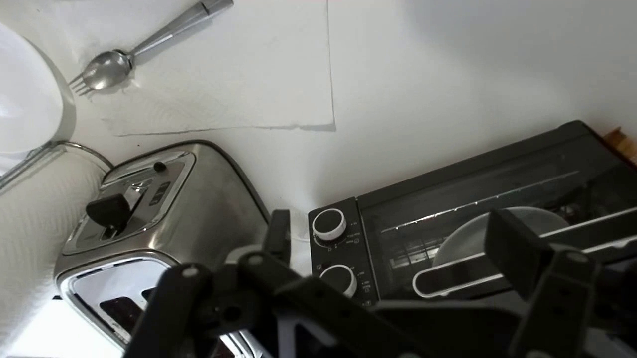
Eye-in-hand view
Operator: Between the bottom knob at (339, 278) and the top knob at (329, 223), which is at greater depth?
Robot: the top knob
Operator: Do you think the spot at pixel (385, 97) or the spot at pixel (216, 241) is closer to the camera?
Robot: the spot at pixel (216, 241)
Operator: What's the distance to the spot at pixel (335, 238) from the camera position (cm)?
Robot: 44.5 cm
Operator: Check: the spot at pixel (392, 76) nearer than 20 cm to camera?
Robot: no
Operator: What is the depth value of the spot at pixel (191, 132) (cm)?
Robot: 46.6 cm
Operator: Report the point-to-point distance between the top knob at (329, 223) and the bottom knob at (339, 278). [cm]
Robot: 8.1 cm
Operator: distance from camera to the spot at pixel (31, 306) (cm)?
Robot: 35.0 cm
